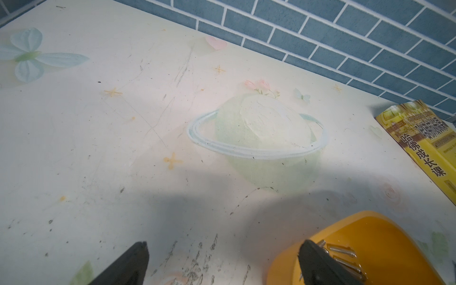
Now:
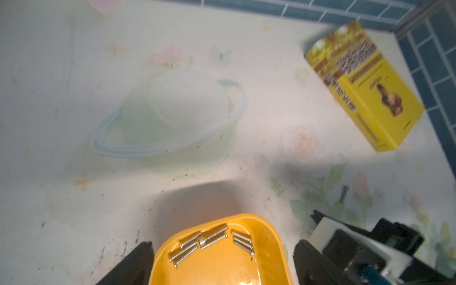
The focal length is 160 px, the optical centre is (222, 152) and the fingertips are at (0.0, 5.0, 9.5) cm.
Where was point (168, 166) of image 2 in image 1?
[254, 173]
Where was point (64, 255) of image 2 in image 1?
[130, 234]
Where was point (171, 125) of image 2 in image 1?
[258, 137]
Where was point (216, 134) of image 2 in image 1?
[301, 157]
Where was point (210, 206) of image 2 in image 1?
[297, 233]
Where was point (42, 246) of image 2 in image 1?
[112, 214]
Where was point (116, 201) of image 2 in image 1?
[199, 190]
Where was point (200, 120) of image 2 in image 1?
[285, 140]
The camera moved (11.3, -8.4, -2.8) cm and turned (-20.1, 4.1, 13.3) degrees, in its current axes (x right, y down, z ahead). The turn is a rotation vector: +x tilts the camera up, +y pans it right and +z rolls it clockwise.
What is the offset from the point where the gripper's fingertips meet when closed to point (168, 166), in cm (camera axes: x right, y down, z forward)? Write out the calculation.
In image 1: (254, 173)
Lens distortion: small
Corrected for the turn = (254, 173) rotated by (20.1, -4.1, -13.3) degrees = (240, 110)
Disparity in x = 240 − 168 = 72 px
Pixels from centre = 240 − 222 = 18 px
Depth = (focal length × move right − pixels from centre × move ahead) ÷ disparity = (160 × 11.3 − 18 × (-2.8)) ÷ 72 = (1808 − (-50.4)) ÷ 72 = 1858.4 ÷ 72 = 25.8 cm
Right of the camera ≈ -8.7 cm
Down from the camera ≈ 2.1 cm
Offset = (right, down, depth) − fingertips = (-8.7, 2.1, 25.8) − (0.0, 5.0, 9.5) = (-8.7, -2.9, 16.3) cm
Would closing now pinch that exact spot? no
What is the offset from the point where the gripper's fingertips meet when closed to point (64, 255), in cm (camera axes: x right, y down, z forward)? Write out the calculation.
In image 1: (130, 234)
Lens distortion: small
Corrected for the turn = (130, 234) rotated by (20.1, -4.1, -13.3) degrees = (141, 192)
Disparity in x = 141 − 64 = 77 px
Pixels from centre = 141 − 222 = -81 px
Depth = (focal length × move right − pixels from centre × move ahead) ÷ disparity = (160 × 11.3 − (-81) × (-2.8)) ÷ 77 = (1808 − 226.8) ÷ 77 = 1581.2 ÷ 77 = 20.5 cm
Right of the camera ≈ -20.5 cm
Down from the camera ≈ 12.4 cm
Offset = (right, down, depth) − fingertips = (-20.5, 12.4, 20.5) − (0.0, 5.0, 9.5) = (-20.5, 7.4, 11.0) cm
Would closing now pinch that exact spot? no
